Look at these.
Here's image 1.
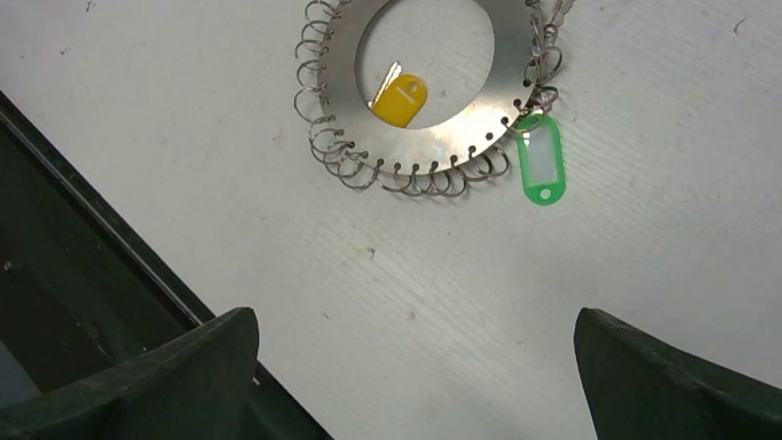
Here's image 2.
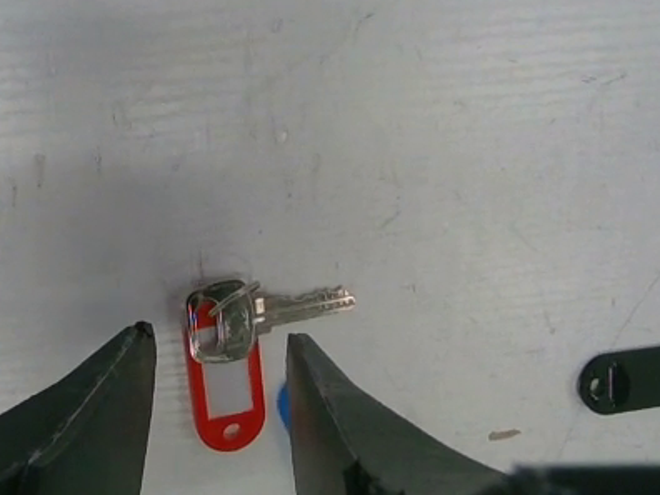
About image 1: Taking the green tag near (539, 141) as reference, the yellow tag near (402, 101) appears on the left side in the photo.
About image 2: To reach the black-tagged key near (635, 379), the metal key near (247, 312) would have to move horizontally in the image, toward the right.
